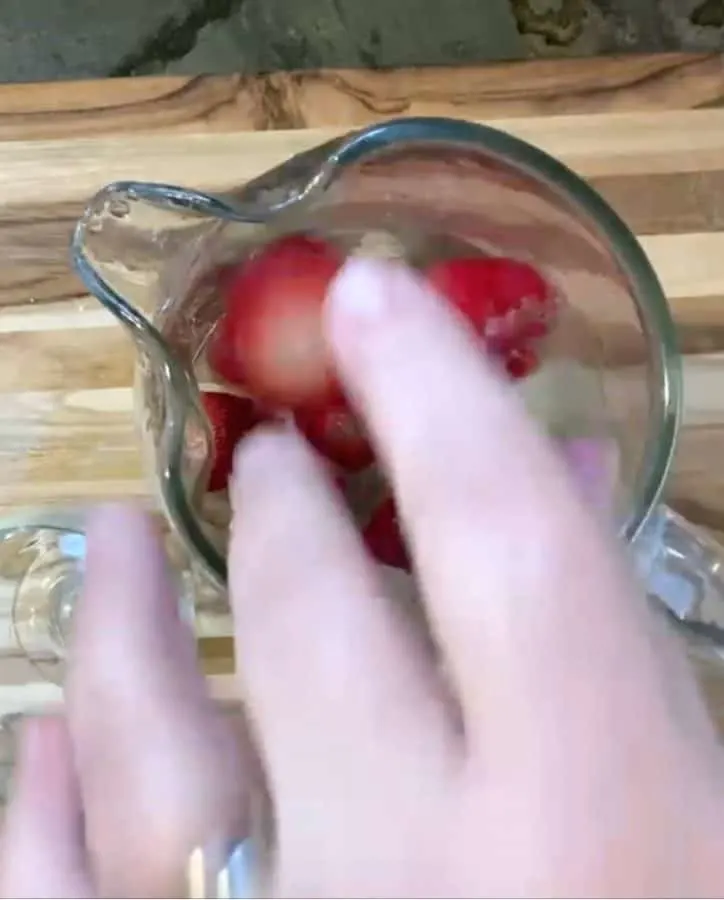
Taking depth into account, the clear glass pitcher @ (418, 218) and the red strawberry @ (278, 323) are 0.053 m apart.
Measured along its longest side, the red strawberry @ (278, 323) is about 0.041 m.
The real width of the clear glass pitcher @ (418, 218) is roughly 0.156 m.
